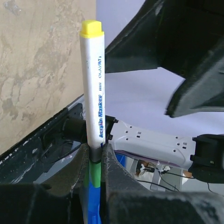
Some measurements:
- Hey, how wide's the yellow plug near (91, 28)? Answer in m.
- Approximately 0.010m.
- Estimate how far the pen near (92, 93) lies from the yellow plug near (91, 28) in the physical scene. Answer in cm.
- Approximately 3.5cm.
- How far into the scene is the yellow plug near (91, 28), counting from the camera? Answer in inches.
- Approximately 3.9in.
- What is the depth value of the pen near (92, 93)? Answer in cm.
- Approximately 11.6cm.
